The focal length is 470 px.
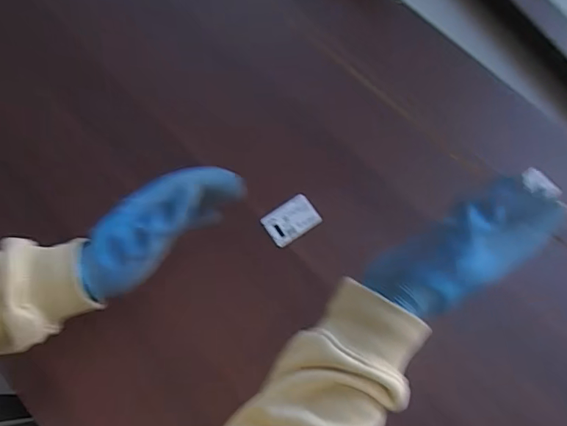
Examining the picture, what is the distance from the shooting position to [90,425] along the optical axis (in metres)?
0.528

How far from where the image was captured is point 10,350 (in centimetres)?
40.4

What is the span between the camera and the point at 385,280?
0.324m

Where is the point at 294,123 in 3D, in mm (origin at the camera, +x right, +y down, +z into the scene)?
(19, -144, 764)

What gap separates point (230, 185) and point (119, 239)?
0.411 ft

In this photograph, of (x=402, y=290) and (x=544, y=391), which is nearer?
(x=402, y=290)

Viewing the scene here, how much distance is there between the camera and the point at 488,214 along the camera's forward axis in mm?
311

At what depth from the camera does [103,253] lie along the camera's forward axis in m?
0.382

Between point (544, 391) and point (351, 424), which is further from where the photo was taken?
point (544, 391)

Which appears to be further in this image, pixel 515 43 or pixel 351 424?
pixel 515 43

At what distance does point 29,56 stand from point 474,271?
3.428 feet

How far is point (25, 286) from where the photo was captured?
37.7cm

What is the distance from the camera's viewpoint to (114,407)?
52.8cm

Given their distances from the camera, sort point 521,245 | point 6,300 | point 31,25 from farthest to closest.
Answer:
point 31,25 → point 6,300 → point 521,245

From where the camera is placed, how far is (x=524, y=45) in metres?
0.788

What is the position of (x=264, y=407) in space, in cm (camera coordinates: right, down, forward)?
(-1.3, 13.3, 31.7)

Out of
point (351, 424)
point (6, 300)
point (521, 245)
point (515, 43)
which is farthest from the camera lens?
point (515, 43)

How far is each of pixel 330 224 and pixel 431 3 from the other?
0.475 meters

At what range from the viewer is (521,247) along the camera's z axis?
0.334 meters

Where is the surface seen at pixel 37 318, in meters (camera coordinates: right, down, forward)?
(-0.198, 0.085, 0.380)

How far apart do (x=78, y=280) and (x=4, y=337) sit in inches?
3.22

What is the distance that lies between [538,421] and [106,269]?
43.8 centimetres

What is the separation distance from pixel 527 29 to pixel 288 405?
73.7 centimetres
